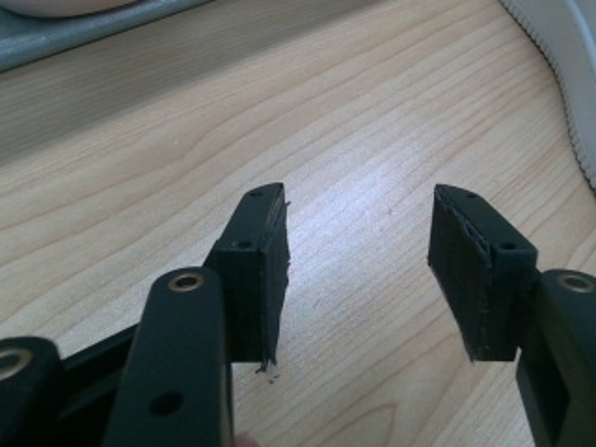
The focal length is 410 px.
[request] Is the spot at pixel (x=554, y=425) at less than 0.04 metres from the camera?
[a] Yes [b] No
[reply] [b] No
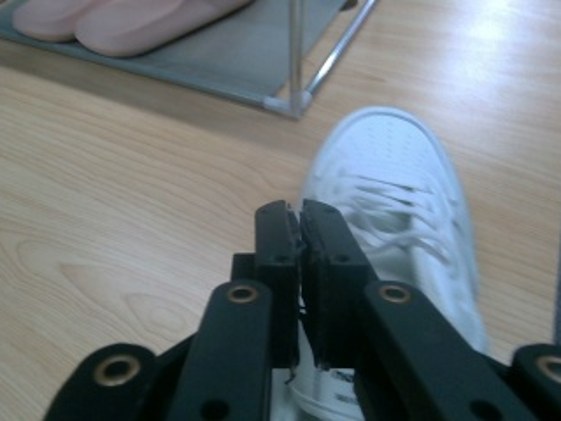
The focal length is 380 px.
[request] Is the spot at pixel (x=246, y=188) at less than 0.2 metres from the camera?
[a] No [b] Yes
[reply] [a] No
